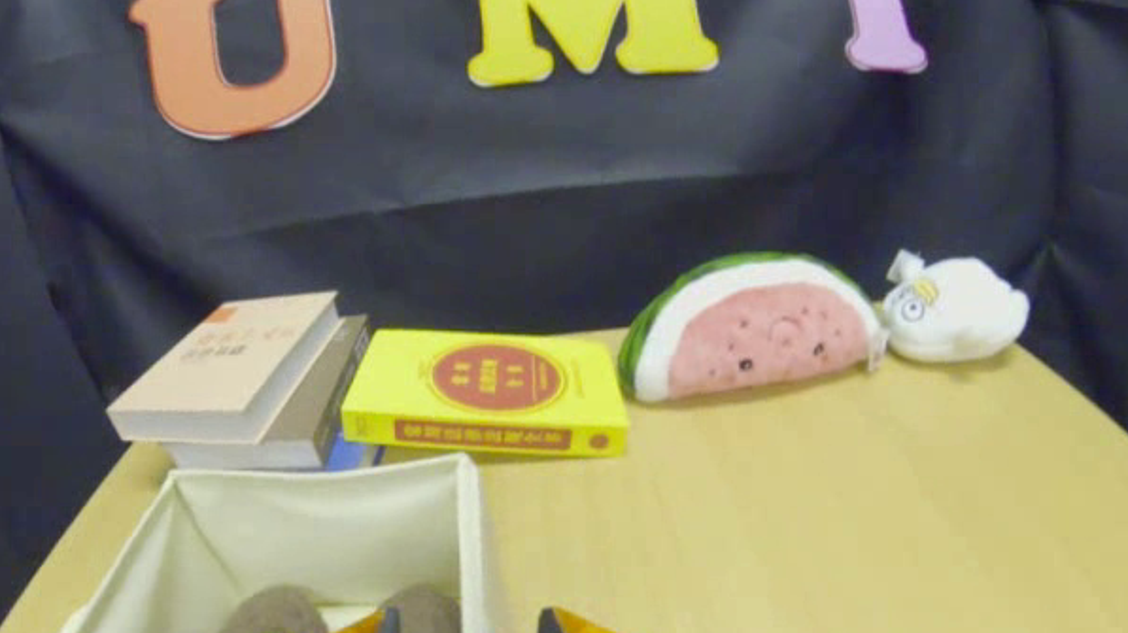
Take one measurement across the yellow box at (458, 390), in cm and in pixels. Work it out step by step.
Actual size ≈ 26.5 cm
Edges: (349, 384), (623, 401)
Size in the image = √((623 − 349)² + (401 − 384)²) = 275 px
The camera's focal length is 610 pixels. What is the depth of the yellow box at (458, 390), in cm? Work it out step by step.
Depth = focal length × actual size / size in the image = 610 × 26.5 / 275 = 58.8 cm
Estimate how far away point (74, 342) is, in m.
0.87
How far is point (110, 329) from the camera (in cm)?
88.6
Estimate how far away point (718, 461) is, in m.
0.53
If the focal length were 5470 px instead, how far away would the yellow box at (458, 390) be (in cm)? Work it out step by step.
Depth = focal length × actual size / size in the image = 5470 × 26.5 / 275 = 527.1 cm
